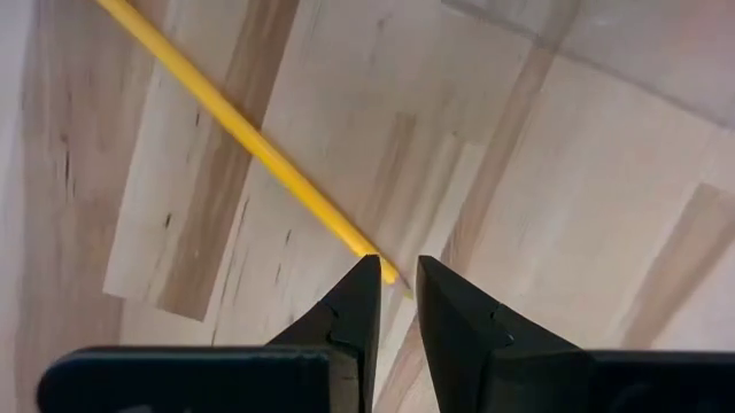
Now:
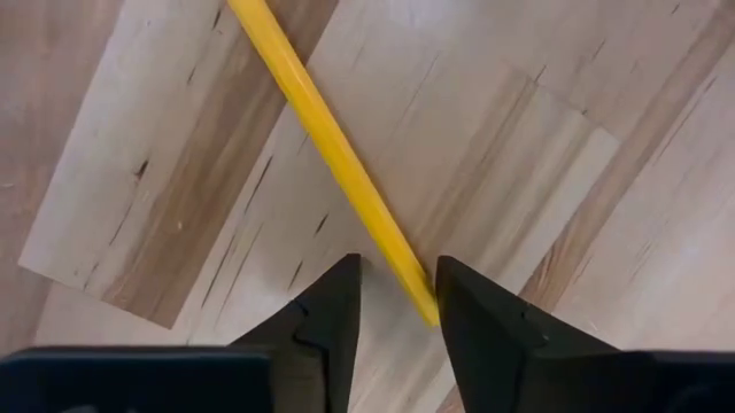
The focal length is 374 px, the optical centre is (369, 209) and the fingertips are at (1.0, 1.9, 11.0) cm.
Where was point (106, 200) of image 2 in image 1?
[149, 244]
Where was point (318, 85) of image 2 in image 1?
[272, 142]
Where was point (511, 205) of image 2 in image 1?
[418, 203]
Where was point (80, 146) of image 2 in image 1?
[129, 211]
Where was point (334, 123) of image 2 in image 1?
[288, 163]
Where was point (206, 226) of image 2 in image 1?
[213, 251]
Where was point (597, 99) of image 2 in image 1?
[461, 123]
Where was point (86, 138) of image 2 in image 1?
[131, 207]
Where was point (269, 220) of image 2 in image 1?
[253, 241]
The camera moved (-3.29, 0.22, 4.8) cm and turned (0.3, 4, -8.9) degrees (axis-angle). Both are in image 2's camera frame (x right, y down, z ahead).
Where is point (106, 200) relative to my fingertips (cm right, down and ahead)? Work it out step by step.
In image 1: (149, 244)
Lens distortion: small
Without the rotation = (149, 244) rotated by (-0.3, -4, 8.9) degrees = (109, 209)
Parallax in y = 209 - 200 = 9 px, too small to triangulate
Depth ≈ 10.0 cm
Right of the camera = (x - centre x) × depth / focal length = (106 - 369) × 10.0 / 374 = -7.0 cm
Down from the camera = (y - centre y) × depth / focal length = (200 - 209) × 10.0 / 374 = -0.2 cm
Offset = (right, down, depth) - fingertips = (-7.0, -0.2, 10.0) - (1.0, 1.9, 11.0) = (-8.0, -2.1, -1.0) cm
Is that point where the fingertips would close? no
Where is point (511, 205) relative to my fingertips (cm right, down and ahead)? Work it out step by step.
In image 1: (418, 203)
Lens distortion: small
Without the rotation = (418, 203) rotated by (-0.3, -4, 8.9) degrees = (392, 211)
Parallax in x = 392 - 511 = -119 px
Pixels from centre = 392 - 369 = 23 px
Depth = (focal length × move right - pixels from centre × move ahead) / parallax = (374 × (-3.29) - 23 × 4.8) / (-119) = (-1230.46 - 110.4) / (-119) = -1340.86 / (-119) = 11.3 cm
Right of the camera = (x - centre x) × depth / focal length = (511 - 369) × 11.3 / 374 = 4.3 cm
Down from the camera = (y - centre y) × depth / focal length = (205 - 209) × 11.3 / 374 = -0.1 cm
Offset = (right, down, depth) - fingertips = (4.3, -0.1, 11.3) - (1.0, 1.9, 11.0) = (3.3, -2.0, 0.3) cm
Is that point where the fingertips would close? maybe
